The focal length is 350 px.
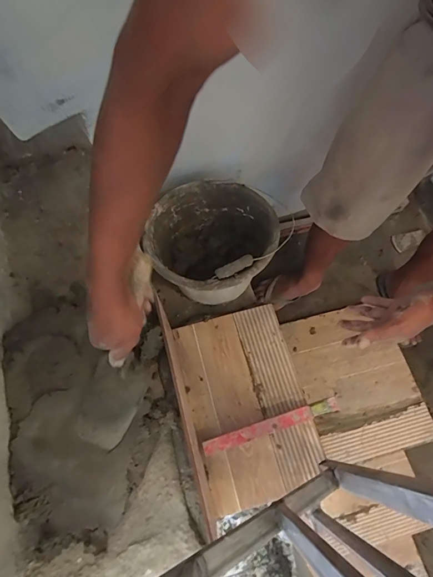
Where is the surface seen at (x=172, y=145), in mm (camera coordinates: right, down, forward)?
(-43, -138, 337)

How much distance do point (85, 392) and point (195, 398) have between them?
0.292m

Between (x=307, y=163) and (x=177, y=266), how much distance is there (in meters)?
0.495

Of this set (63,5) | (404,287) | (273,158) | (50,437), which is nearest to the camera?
(63,5)

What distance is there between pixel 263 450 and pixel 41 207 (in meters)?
0.675

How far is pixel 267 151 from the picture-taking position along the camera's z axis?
35.79 inches

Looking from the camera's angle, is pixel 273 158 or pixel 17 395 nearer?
pixel 17 395

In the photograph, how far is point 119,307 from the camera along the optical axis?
409mm

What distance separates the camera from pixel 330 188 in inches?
27.83

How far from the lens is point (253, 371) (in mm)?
793

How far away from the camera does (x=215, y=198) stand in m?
0.842

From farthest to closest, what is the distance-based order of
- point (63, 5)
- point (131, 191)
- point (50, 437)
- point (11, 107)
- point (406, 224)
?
point (406, 224) > point (11, 107) > point (50, 437) > point (63, 5) > point (131, 191)

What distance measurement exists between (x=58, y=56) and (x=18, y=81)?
11.5 cm

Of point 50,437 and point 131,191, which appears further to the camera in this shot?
point 50,437

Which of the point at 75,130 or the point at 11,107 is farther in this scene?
the point at 75,130

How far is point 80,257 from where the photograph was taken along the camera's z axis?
26.45 inches

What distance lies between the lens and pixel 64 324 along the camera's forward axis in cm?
58.2

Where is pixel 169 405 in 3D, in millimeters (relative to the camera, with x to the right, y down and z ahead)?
(-74, 184, 549)

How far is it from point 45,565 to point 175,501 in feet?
0.629

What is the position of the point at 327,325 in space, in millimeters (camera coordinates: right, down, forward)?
(347, 117, 1089)

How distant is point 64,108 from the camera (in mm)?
613

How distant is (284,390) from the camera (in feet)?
2.553

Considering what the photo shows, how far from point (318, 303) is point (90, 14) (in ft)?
3.204
